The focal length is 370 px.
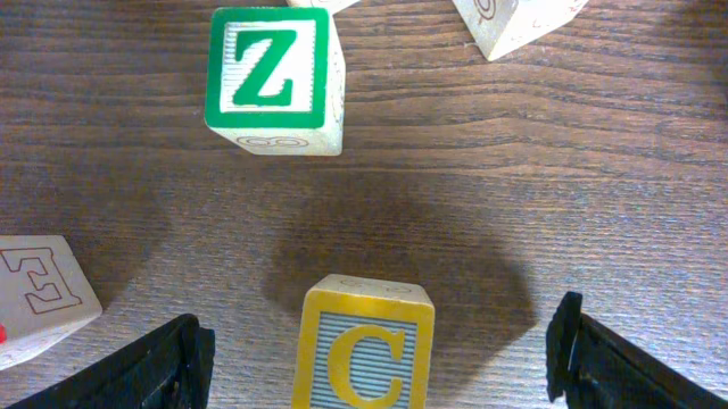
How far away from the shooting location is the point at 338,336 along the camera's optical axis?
83 mm

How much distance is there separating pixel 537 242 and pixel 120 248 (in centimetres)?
13.2

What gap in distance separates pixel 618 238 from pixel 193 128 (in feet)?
0.448

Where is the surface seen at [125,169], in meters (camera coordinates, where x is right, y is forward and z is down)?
(-0.078, 0.122, -0.011)

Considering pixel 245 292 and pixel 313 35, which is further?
pixel 245 292

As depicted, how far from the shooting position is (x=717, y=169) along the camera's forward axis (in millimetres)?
108

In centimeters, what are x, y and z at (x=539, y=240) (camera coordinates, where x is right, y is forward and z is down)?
(5.4, 11.0, 1.1)

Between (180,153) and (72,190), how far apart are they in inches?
1.55

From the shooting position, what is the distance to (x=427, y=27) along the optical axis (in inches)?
4.63

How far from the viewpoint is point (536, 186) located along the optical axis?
112 millimetres

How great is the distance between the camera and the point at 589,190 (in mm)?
110

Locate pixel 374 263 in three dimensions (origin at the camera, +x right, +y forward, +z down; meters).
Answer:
(0.004, 0.113, 0.018)

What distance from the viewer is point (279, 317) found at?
0.114 m

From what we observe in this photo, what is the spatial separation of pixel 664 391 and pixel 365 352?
0.054m

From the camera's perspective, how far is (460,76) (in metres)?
0.116

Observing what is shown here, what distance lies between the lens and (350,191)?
0.116 meters

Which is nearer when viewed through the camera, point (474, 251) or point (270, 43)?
point (270, 43)

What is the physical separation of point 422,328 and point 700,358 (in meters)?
0.088

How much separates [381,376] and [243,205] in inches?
2.64

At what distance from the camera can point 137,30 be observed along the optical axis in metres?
0.125

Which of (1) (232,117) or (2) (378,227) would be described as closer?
(1) (232,117)
